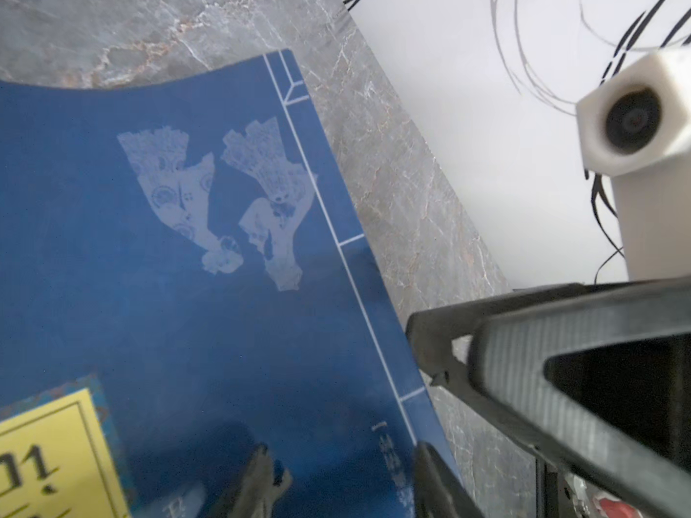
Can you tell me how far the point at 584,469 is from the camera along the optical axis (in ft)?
0.231

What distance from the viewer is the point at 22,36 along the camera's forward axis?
10.2 centimetres

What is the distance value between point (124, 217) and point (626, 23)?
1.240 feet

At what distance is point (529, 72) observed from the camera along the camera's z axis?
31.1cm

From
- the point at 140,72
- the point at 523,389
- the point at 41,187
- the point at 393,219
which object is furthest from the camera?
the point at 393,219

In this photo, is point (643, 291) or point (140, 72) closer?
point (643, 291)

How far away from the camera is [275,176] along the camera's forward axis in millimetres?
133

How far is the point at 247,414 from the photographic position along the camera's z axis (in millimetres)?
103

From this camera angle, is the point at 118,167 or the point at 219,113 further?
the point at 219,113

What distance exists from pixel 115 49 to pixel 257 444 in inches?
5.55

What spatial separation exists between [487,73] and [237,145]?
29.4 centimetres

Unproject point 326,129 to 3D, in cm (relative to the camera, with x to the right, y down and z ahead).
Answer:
(-1.2, -7.4, 20.4)

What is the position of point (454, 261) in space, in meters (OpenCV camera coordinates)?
(0.092, 0.003, 0.275)

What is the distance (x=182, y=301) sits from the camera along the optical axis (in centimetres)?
10.4

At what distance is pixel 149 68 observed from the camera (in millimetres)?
130

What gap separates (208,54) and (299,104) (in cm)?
4.8

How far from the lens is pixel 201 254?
0.111 meters

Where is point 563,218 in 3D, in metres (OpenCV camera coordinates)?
(0.240, -0.041, 0.362)

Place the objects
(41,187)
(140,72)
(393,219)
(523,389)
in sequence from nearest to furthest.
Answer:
(523,389) → (41,187) → (140,72) → (393,219)

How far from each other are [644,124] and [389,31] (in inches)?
11.37

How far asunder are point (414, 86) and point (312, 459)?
352 mm

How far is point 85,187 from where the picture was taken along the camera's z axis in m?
0.099

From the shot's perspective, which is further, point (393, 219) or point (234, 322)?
point (393, 219)
